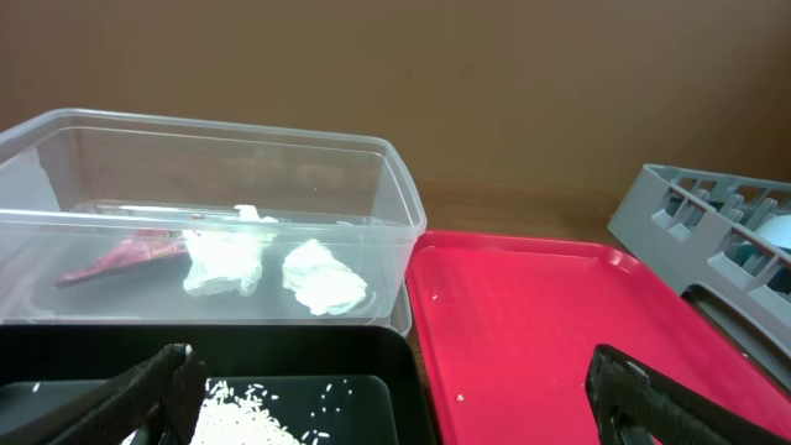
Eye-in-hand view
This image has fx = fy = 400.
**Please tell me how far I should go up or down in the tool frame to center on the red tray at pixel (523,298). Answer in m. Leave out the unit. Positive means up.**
-0.171

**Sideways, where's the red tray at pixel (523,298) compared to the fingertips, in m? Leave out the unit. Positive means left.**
-0.128

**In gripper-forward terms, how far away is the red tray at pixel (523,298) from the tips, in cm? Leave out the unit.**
25.7

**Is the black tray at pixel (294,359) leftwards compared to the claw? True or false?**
true

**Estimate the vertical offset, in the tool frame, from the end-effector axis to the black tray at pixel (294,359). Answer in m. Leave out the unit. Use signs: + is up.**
-0.134

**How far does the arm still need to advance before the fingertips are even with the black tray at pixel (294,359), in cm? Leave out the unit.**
13.7

